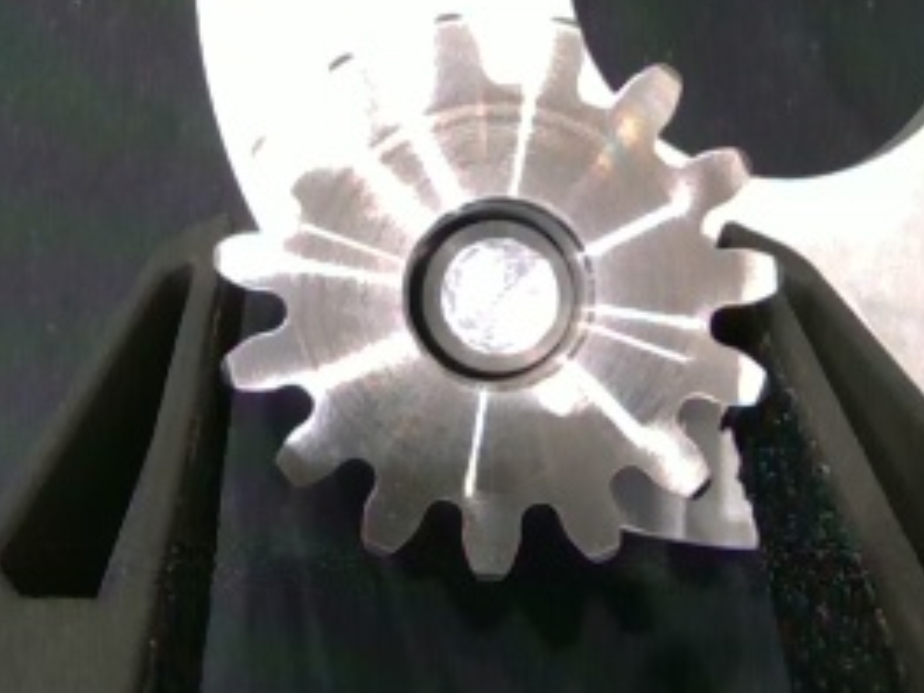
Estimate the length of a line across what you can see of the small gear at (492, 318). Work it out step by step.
True size ~ 4.8 cm
Opposite edges: (364, 517), (655, 68)
Size in the image = sqrt((655 - 364)**2 + (517 - 68)**2) = 535 px
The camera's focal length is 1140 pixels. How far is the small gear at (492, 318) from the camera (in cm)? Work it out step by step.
Distance from the camera = focal length * true size / size in the image = 1140 * 4.8 / 535 = 10.2 cm
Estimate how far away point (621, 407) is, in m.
0.099
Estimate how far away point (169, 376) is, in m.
0.102
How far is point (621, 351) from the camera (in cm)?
9.9
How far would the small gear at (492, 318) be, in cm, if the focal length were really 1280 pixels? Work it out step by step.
Distance from the camera = focal length * true size / size in the image = 1280 * 4.8 / 535 = 11.5 cm
